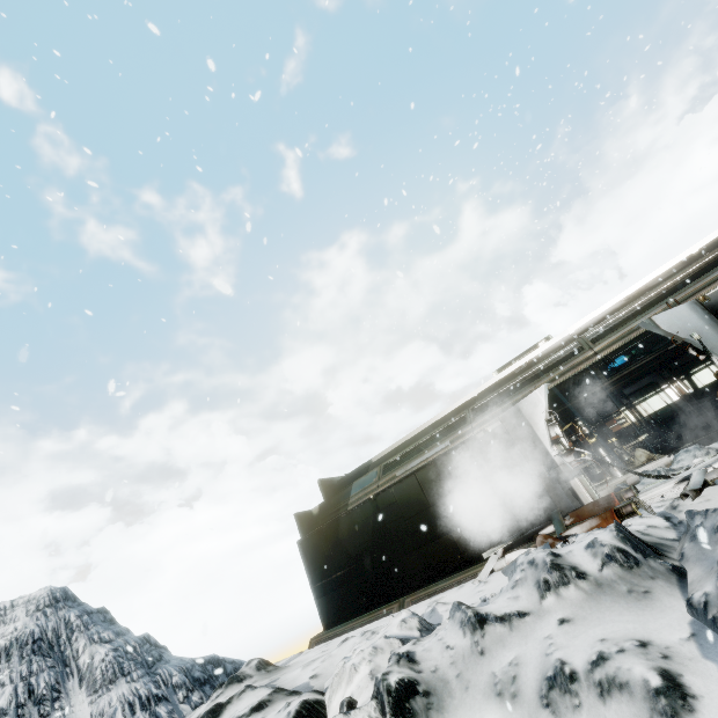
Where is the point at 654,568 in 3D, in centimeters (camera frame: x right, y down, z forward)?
(359, 255, 445)

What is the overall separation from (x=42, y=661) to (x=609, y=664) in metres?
13.2

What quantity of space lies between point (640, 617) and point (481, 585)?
4060 mm

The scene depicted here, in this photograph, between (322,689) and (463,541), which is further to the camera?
(463,541)

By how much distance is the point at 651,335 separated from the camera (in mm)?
13239

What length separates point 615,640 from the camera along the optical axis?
369cm

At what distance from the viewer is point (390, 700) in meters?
4.42

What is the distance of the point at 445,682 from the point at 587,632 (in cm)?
181

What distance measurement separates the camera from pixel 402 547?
410 inches

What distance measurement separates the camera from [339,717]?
4.49m

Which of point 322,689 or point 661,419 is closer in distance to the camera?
point 322,689

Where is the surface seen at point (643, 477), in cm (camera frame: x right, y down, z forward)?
(615, 259, 794)

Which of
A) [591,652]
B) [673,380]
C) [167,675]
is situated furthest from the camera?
[673,380]

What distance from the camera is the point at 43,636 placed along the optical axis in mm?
10186

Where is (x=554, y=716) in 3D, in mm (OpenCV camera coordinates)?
(1829, 3360, 3442)

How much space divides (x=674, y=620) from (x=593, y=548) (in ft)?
3.93

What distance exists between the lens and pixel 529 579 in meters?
5.14

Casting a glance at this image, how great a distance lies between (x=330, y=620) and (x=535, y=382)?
30.7 ft

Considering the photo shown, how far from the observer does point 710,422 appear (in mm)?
12956

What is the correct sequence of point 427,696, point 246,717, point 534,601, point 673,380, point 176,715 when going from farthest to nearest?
point 673,380 > point 176,715 > point 246,717 > point 534,601 > point 427,696

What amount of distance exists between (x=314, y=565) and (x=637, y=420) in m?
13.4

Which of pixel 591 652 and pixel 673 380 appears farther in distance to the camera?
pixel 673 380

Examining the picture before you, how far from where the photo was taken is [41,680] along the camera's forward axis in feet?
30.4
